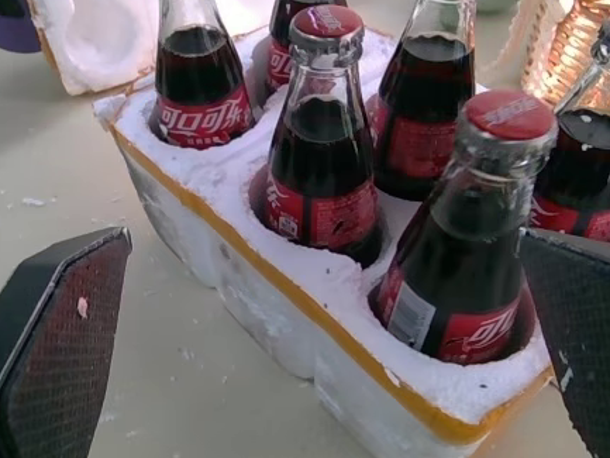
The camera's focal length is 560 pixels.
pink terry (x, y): pink terry not visible
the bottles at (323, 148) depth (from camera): 9 inches
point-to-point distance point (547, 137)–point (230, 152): 6 inches
